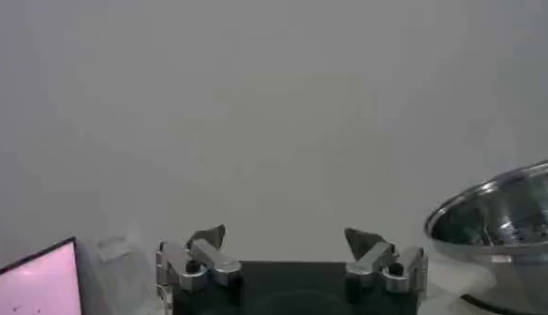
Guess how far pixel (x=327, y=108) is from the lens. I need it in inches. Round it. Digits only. 26
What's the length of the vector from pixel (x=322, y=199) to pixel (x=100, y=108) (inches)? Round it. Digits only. 21
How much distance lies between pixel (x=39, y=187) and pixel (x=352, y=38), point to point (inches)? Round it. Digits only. 32
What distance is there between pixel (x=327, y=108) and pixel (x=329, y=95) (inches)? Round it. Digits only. 1
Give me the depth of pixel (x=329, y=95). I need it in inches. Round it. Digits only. 26
